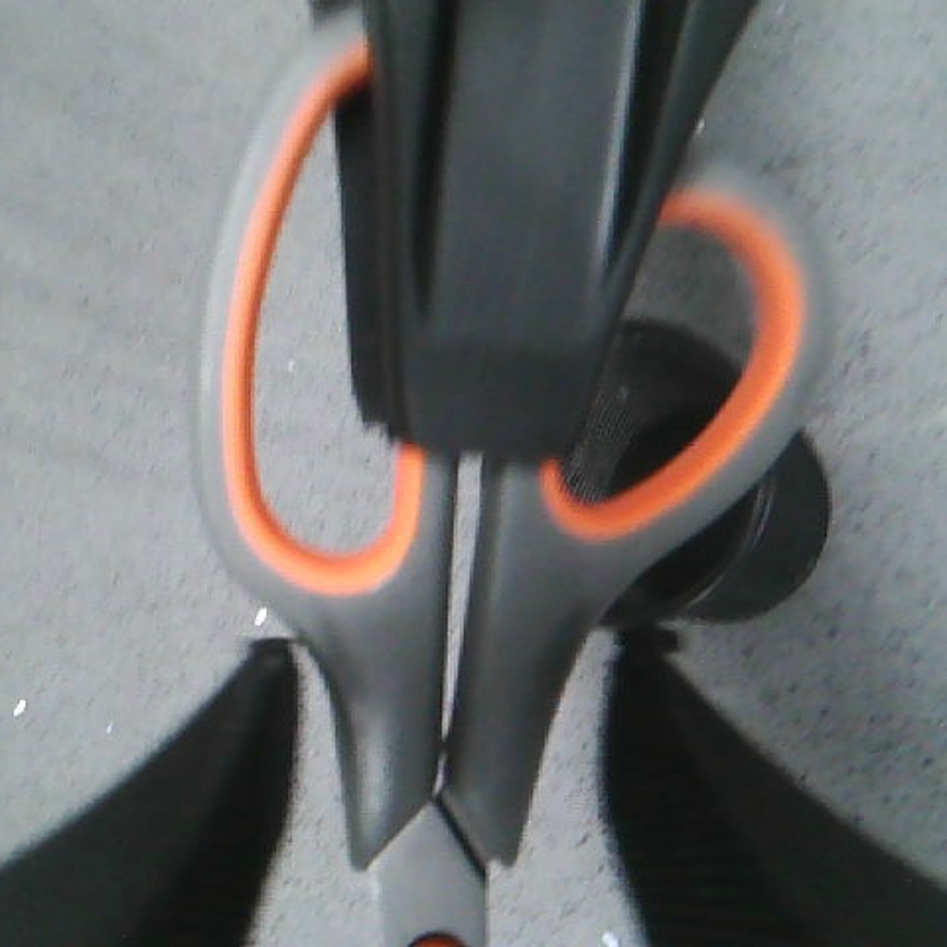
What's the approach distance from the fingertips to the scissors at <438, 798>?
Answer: 0.9 centimeters
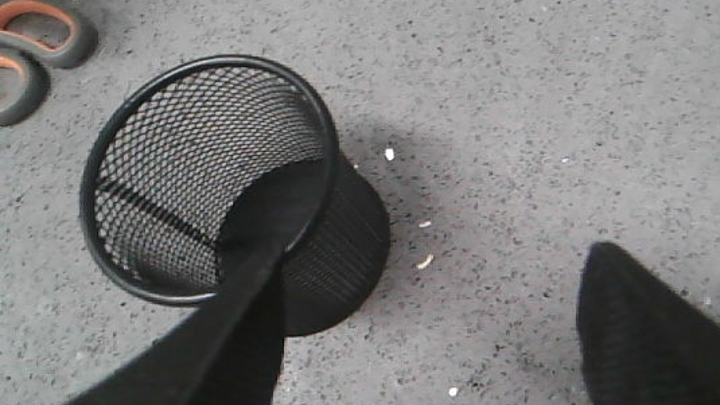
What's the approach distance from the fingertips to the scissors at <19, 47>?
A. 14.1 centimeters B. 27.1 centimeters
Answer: B
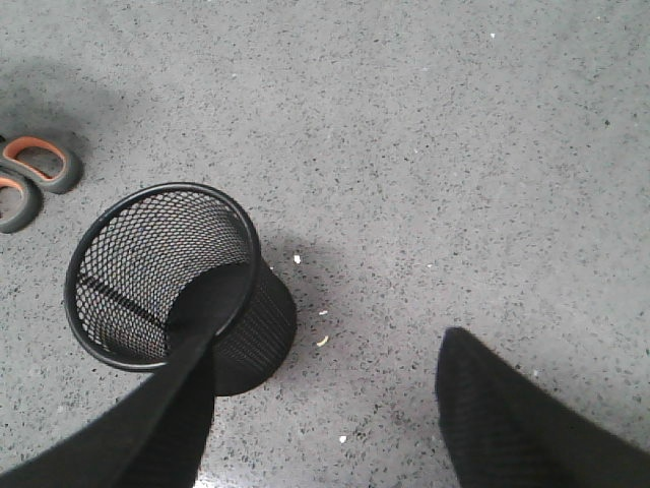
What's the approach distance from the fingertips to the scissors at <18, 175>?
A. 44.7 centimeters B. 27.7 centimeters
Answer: B
